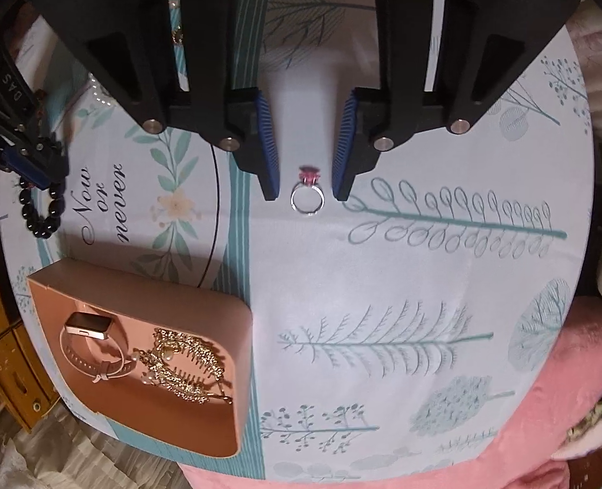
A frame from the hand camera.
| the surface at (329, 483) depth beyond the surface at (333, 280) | 2.8 inches |
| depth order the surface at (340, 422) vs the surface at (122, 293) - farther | the surface at (340, 422) |
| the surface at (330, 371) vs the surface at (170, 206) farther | the surface at (330, 371) |
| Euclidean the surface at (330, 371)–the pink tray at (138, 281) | 5.7 inches |
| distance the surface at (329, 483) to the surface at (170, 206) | 13.8 inches |
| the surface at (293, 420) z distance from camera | 7.1 inches |
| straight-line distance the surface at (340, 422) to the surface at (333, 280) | 5.3 inches |
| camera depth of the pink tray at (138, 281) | 5.7 inches |
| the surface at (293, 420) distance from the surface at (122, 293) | 6.5 inches |
